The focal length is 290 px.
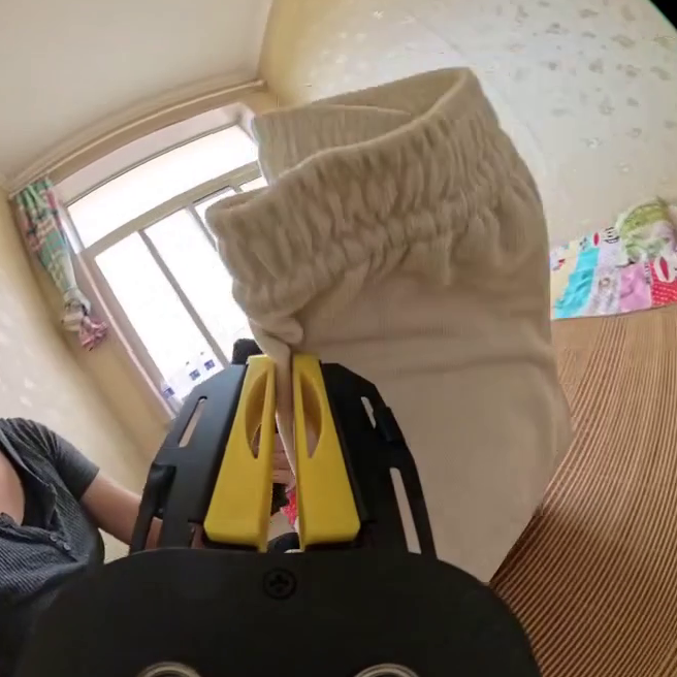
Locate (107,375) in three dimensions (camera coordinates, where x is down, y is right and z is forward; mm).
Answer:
(220, -1481, 1437)

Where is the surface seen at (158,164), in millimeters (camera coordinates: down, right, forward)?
(-1559, -1451, 1888)

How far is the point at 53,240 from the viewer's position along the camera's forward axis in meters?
1.17

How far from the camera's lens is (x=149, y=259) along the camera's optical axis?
1.80m

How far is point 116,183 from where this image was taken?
5.623 feet

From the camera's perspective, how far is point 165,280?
72.45 inches

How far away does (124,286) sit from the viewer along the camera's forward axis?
5.547 ft

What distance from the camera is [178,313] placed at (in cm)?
185.8

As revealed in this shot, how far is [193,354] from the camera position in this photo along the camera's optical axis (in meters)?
1.88

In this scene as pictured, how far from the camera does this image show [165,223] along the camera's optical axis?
1873mm

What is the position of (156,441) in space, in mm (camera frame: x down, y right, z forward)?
(684, -1191, 1555)

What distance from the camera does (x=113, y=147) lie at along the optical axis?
4.823 ft

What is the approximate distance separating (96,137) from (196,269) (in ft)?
4.72
